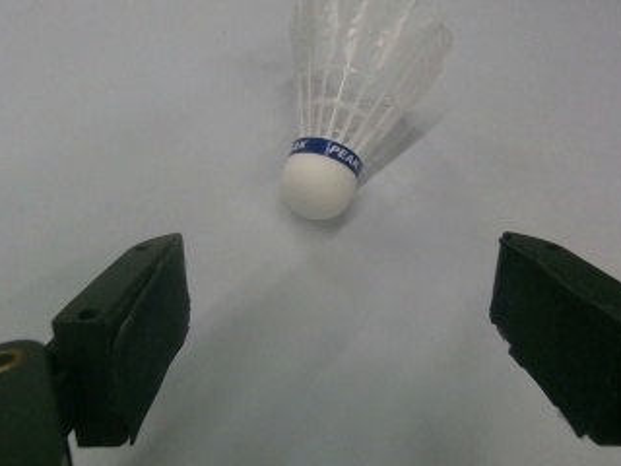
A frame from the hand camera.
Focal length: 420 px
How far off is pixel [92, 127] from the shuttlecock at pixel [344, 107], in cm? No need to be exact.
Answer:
9 cm
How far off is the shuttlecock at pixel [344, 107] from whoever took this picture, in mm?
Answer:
143 mm
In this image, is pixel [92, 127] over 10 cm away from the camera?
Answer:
Yes
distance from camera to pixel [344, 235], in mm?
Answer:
153 mm
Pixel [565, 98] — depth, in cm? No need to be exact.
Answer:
23 cm
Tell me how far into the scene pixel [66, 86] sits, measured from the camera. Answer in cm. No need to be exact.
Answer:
16 cm
